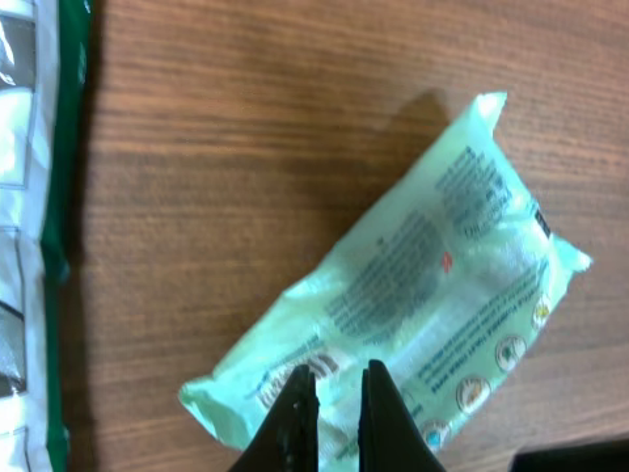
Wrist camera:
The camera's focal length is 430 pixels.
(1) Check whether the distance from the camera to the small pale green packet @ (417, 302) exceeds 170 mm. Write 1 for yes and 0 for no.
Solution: 0
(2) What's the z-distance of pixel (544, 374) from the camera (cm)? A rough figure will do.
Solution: 19 cm.
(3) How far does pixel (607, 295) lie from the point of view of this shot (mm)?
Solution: 193 mm.
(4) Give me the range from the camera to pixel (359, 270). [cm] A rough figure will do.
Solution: 12 cm.
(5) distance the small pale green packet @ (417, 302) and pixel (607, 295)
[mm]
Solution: 128 mm.
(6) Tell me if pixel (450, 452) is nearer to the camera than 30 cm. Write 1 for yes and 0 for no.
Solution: 1
